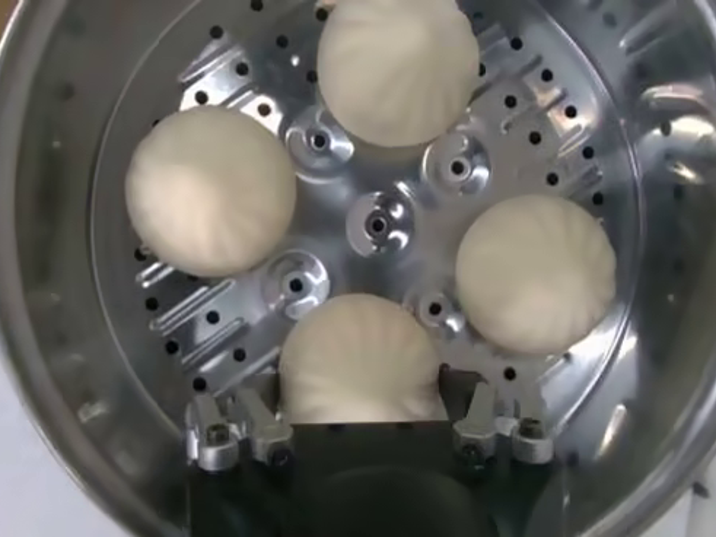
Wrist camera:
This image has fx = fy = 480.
How far does the camera sit from the spot at pixel (x=289, y=25)? Round it.
It's roughly 24cm from the lens.

The steamed baozi at (x=362, y=362) is how far from the camera? Round it.
Roughly 23cm from the viewpoint.

Determine whether the perforated tray at (x=382, y=222) is positioned at a distance of less than 40cm from the camera. (Y/N)
Y

What's the difference between how far the spot at pixel (x=117, y=302) is and how far the spot at pixel (x=449, y=51) is from the camera? Round it.
By about 3cm.

I'm checking: the spot at pixel (x=260, y=22) further than 47cm from the camera? (Y/N)
N

From the camera, how far is the spot at pixel (x=694, y=126)? Round it.
The depth is 21cm.

I want the one farther from the camera, the spot at pixel (x=538, y=28) or the spot at pixel (x=400, y=447).
It would be the spot at pixel (x=538, y=28).

